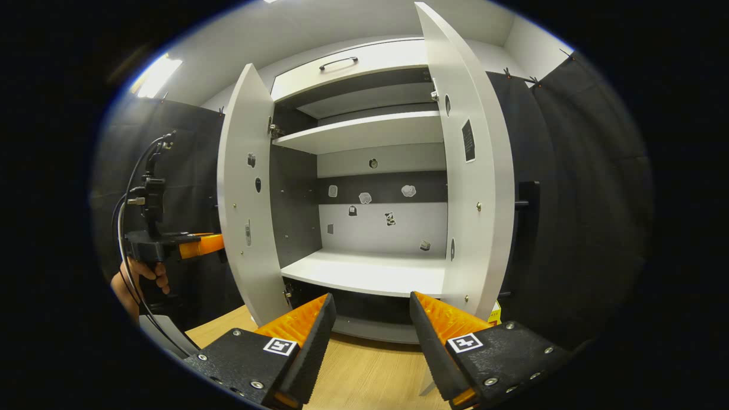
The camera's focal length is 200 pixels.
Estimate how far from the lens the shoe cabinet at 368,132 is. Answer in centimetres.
Roughly 44.7 cm

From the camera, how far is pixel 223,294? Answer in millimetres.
Roughly 711 mm

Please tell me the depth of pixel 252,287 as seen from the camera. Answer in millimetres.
Roughly 340 mm

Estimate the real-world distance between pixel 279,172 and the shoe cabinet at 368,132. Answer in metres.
Roughly 0.294 m

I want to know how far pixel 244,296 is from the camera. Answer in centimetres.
Roughly 31.3 cm

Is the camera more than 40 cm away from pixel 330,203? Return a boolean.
True

